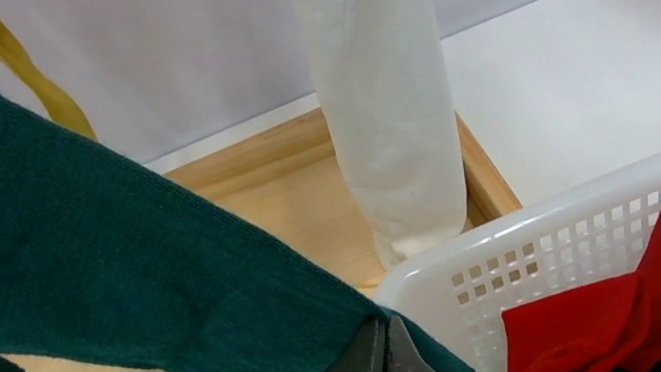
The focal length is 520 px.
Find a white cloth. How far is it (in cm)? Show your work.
Location: (380, 103)
Edge pixels: (322, 110), (448, 85)
Size in pixels = sqrt((448 - 322)^2 + (110 - 85)^2) = 128 px
Actual size: about 6.4 cm
Depth = focal length * actual size / size in pixels = 520 * 6.4 / 128 = 26.0 cm
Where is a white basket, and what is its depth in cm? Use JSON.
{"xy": [571, 242], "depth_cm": 28.1}
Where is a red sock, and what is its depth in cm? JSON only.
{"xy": [637, 315], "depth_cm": 24.5}
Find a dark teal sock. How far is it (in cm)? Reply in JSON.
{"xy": [148, 276], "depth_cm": 13.8}
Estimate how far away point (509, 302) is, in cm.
29.6
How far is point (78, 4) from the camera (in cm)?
50.7
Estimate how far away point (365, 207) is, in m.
0.351
